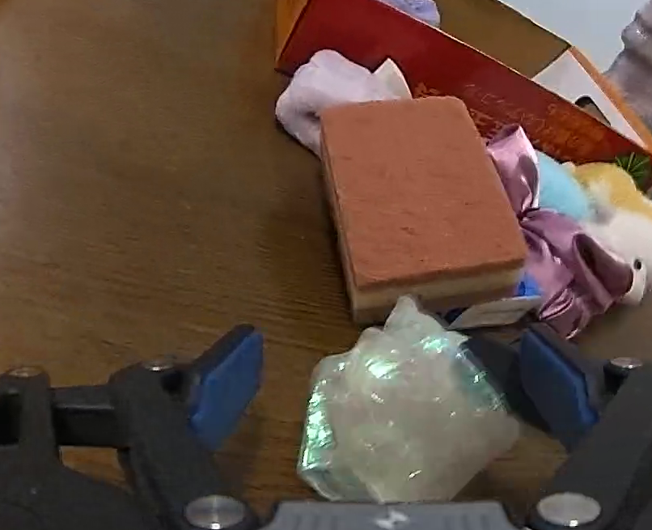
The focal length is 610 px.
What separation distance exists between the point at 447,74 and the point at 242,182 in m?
0.17

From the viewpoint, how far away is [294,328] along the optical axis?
22.7cm

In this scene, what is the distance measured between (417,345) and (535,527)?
99 millimetres

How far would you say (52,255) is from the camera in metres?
0.19

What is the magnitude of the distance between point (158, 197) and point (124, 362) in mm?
81

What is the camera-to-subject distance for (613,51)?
112.6 centimetres

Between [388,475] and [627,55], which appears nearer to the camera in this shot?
[388,475]

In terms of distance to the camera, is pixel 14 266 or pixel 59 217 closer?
pixel 14 266

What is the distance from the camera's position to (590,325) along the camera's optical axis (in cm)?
33.1

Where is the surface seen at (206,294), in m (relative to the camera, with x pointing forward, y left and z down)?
(0.216, 0.043, 0.011)

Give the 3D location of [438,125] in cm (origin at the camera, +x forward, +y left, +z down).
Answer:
(26.5, -5.1, -6.3)

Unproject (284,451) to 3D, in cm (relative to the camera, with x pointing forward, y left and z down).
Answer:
(18.6, 1.4, 5.9)

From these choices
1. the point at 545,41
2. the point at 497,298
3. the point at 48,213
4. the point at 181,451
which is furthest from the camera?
the point at 545,41

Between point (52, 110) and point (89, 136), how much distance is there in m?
0.02

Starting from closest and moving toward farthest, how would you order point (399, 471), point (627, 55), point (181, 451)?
point (181, 451)
point (399, 471)
point (627, 55)

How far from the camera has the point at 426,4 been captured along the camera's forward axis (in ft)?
1.71

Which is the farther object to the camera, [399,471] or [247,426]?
[247,426]

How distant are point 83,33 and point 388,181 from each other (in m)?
0.18

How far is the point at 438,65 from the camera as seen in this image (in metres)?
0.36

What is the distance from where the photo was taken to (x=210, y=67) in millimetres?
325

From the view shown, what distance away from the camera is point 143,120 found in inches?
10.47

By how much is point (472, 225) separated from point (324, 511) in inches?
7.25

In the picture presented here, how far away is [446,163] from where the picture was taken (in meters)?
0.25
